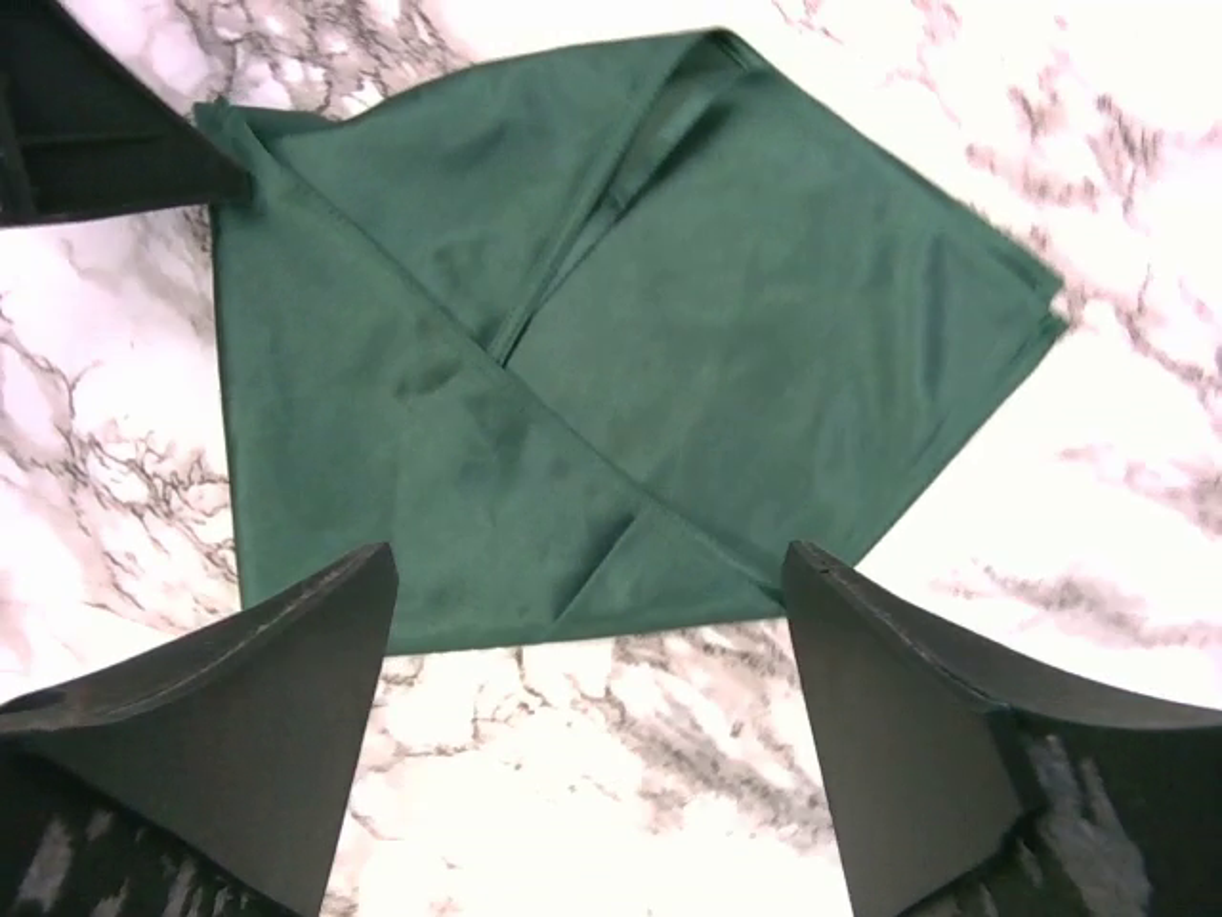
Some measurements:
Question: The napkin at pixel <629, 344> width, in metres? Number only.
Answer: 0.23

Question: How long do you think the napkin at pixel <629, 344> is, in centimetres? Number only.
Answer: 33

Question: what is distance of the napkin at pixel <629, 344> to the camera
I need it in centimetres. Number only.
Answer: 30

